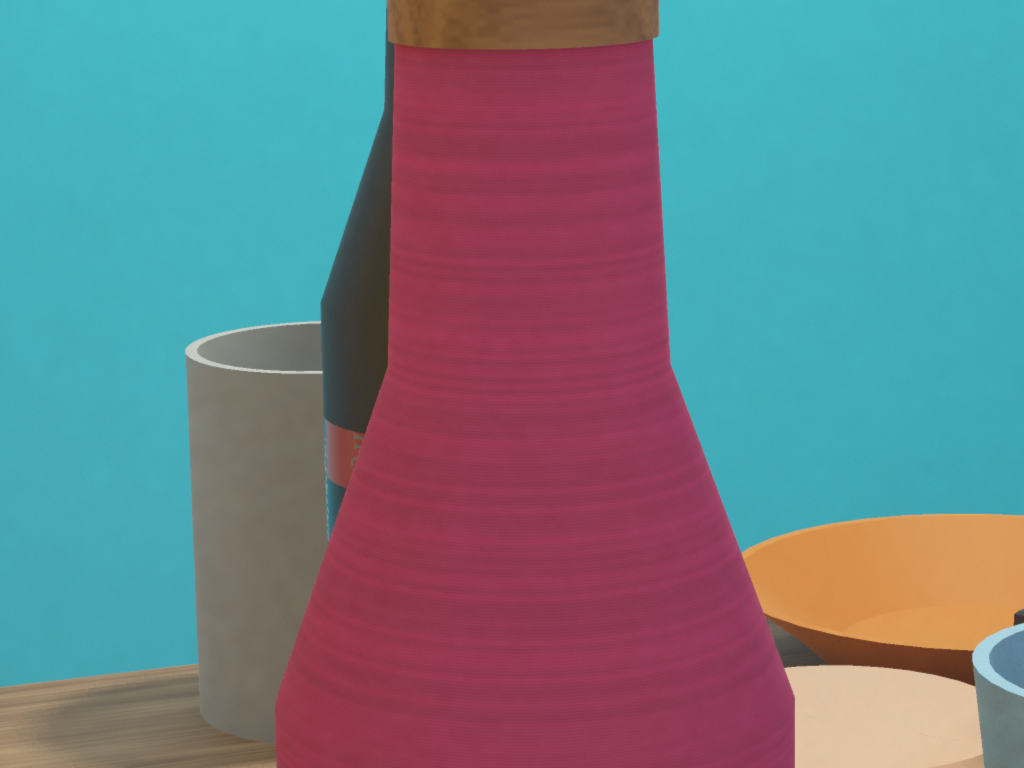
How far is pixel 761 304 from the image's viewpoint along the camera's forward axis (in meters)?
1.229

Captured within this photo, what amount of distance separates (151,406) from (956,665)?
469mm

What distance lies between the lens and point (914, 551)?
87.3 cm

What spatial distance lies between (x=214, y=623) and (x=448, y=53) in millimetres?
465

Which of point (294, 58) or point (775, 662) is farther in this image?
point (294, 58)

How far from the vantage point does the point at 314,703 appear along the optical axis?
1.073 feet

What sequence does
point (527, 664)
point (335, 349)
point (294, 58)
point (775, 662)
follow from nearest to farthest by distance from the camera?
point (527, 664) < point (775, 662) < point (335, 349) < point (294, 58)

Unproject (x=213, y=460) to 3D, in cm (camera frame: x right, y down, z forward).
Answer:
(-7.6, 2.0, 75.4)

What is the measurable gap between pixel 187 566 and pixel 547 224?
864 mm

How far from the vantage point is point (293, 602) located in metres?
0.749

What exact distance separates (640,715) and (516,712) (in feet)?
0.044

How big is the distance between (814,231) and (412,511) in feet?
3.030

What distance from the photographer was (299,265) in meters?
1.158

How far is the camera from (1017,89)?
1.252 m

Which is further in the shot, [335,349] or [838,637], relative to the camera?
[838,637]

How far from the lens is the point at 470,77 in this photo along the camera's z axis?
1.032 feet

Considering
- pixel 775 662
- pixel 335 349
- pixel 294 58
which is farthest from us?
pixel 294 58

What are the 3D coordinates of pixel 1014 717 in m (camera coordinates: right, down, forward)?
(0.088, 0.059, 0.520)

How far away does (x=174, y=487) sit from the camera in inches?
45.56

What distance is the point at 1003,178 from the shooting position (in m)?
1.257

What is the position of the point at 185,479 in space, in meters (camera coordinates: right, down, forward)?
(-0.128, 0.037, 1.158)
